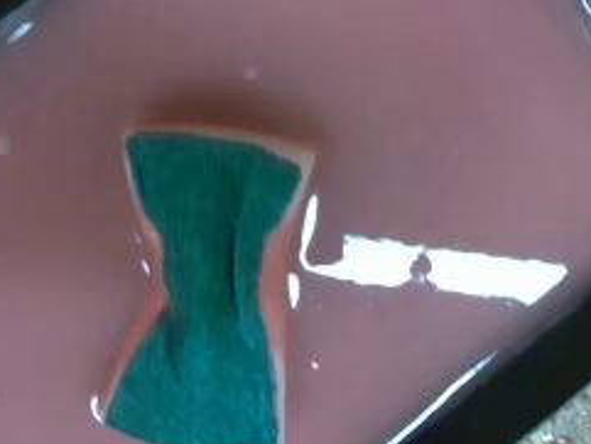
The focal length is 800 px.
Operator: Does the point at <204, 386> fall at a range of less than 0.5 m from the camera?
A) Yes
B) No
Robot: A
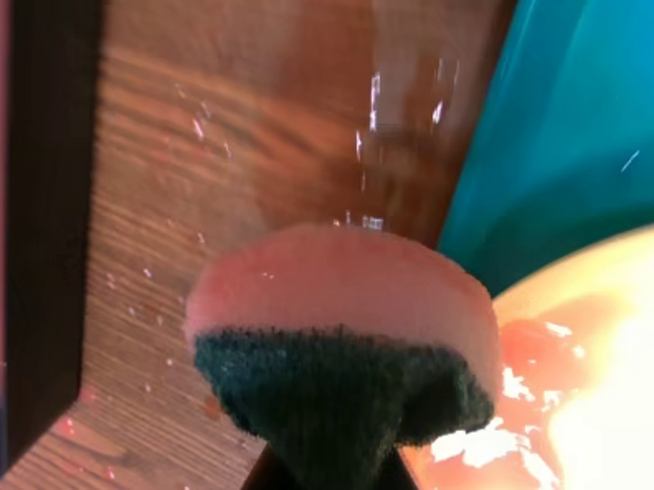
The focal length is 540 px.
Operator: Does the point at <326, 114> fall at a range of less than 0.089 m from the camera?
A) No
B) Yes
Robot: A
